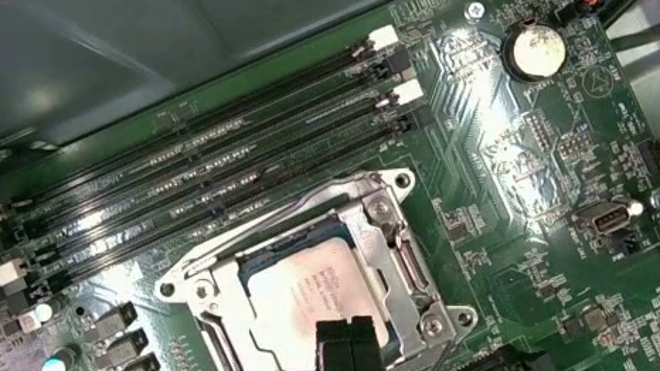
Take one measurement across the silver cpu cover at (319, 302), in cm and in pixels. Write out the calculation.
Real span ≈ 8.2 cm
Endpoints: (211, 351), (422, 257)
Span in the image = √((422 − 211)² + (351 − 257)²) = 231 px
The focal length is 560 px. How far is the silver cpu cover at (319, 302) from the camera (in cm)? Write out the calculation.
Depth = focal length × real span ÷ span in the image = 560 × 8.2 ÷ 231 = 19.9 cm
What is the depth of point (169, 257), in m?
0.203
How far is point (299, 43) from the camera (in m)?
0.208
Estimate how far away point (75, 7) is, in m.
0.099
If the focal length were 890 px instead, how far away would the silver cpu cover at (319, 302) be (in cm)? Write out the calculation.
Depth = focal length × real span ÷ span in the image = 890 × 8.2 ÷ 231 = 31.6 cm
